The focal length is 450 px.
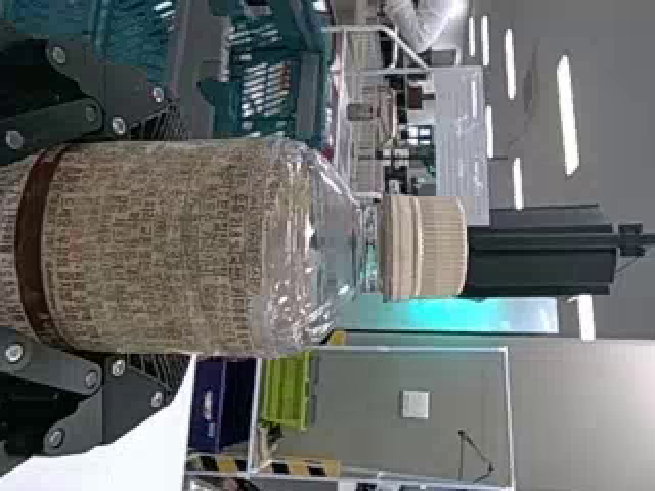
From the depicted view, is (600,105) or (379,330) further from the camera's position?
(600,105)

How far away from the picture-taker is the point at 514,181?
21.220 ft

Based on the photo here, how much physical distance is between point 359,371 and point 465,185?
1.122 metres

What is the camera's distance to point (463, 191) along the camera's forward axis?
1.649 m

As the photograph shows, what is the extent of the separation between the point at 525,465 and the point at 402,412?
60.7 cm

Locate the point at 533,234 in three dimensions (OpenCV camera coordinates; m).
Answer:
(0.720, -0.039, 1.504)

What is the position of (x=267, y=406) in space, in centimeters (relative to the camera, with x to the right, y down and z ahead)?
(-26.5, 71.6, 200.3)

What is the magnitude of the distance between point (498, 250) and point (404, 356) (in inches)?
35.28

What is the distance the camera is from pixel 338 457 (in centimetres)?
217.2

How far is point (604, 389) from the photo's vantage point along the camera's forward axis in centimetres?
198.7

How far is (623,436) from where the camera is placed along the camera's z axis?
6.306 feet

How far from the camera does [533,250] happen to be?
4.991 ft

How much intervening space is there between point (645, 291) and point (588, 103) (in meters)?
1.985

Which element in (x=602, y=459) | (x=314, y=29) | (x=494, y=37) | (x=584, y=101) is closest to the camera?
(x=314, y=29)

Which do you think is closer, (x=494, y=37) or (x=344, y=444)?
(x=344, y=444)

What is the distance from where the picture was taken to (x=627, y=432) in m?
1.924

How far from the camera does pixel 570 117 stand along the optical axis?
4.233m

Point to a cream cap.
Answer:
[420, 248]
